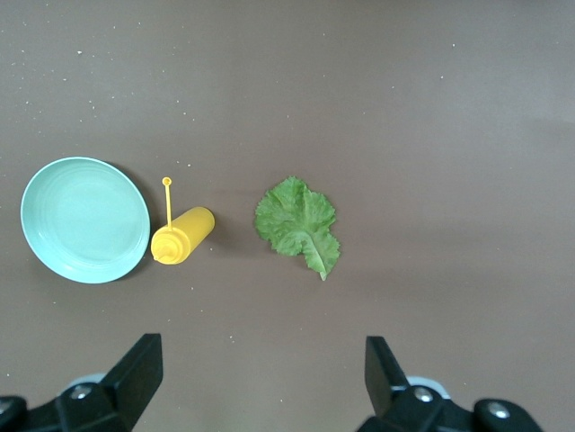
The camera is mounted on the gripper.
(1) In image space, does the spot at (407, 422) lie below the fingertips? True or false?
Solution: True.
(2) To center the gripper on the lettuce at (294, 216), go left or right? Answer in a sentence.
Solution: Compared with the jaws, the lettuce at (294, 216) is off to the right.
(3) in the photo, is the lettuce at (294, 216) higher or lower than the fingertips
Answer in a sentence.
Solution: In the photo, the lettuce at (294, 216) appears higher than the fingertips.
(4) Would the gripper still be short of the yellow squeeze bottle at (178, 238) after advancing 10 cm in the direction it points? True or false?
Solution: true
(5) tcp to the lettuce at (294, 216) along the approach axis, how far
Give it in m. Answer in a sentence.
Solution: Projected onto the approach axis, the distance from the fingertips to the lettuce at (294, 216) comes to 0.382 m.
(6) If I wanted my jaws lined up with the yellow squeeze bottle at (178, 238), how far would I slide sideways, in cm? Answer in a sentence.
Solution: The off-center distance of the yellow squeeze bottle at (178, 238) from the gripper centerline is 11.9 cm left.
